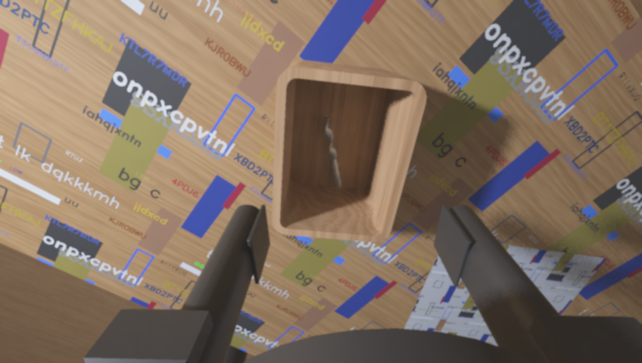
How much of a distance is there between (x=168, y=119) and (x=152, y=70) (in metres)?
0.043

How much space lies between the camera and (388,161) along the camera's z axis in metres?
0.221

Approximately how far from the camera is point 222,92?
0.252 metres

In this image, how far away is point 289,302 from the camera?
375 mm

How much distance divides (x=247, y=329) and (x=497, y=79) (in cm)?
43.4

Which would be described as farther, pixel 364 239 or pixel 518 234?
pixel 518 234

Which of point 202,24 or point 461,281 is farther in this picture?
point 461,281

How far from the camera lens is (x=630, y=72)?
0.804 feet

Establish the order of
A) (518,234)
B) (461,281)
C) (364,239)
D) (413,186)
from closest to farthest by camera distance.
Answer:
(364,239) → (413,186) → (518,234) → (461,281)

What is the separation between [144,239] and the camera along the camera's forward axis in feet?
1.070

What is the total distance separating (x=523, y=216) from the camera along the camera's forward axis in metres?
0.314

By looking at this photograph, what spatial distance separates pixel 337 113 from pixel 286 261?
0.635 ft

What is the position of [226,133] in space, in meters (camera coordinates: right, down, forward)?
(-0.092, -0.047, 0.269)

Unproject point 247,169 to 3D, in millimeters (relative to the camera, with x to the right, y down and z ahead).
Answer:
(-76, -12, 286)

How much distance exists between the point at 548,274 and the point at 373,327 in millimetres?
240

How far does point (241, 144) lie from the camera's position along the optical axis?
0.898 ft

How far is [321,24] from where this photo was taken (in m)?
0.228
